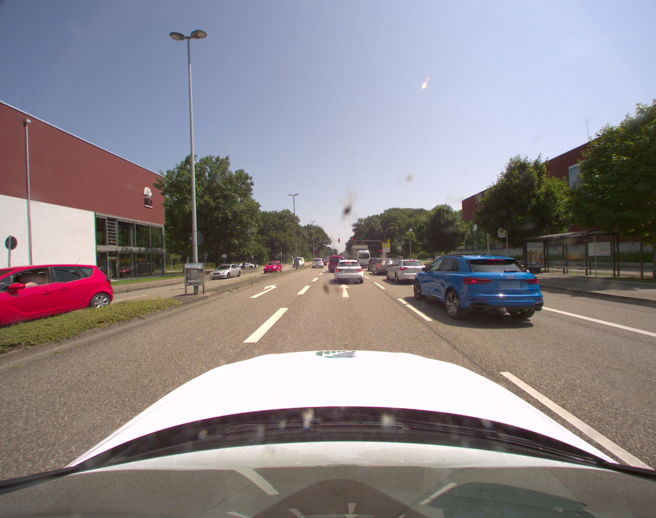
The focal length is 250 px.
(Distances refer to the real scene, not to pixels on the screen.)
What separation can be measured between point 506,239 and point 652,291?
1113 centimetres

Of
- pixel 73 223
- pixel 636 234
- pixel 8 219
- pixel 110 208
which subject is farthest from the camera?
pixel 110 208

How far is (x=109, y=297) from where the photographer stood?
8.04m

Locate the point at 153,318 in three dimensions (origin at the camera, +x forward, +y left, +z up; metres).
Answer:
(6.48, 4.72, -1.59)

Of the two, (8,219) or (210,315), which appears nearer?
(210,315)

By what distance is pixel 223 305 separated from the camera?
26.8ft

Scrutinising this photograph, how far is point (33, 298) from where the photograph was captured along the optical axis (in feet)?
19.7

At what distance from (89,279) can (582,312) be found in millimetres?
14079

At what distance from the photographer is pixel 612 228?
11.6 meters

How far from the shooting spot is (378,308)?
7329 mm

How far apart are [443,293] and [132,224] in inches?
1456

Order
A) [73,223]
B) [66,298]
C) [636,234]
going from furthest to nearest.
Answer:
[73,223] → [636,234] → [66,298]

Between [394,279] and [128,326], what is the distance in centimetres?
1438

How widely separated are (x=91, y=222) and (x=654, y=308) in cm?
3899

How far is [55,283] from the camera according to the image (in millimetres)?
6500

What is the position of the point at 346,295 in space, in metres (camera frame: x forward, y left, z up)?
(9.99, -0.55, -1.51)

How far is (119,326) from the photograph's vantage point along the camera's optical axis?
18.5ft

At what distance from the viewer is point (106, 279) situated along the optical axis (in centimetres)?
800

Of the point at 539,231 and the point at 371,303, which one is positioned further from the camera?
the point at 539,231

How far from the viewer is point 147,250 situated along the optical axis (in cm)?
3241

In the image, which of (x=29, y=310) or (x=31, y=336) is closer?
(x=31, y=336)

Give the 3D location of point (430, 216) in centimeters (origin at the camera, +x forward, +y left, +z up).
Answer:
(3545, -1408, 580)

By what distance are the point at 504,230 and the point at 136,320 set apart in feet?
72.7
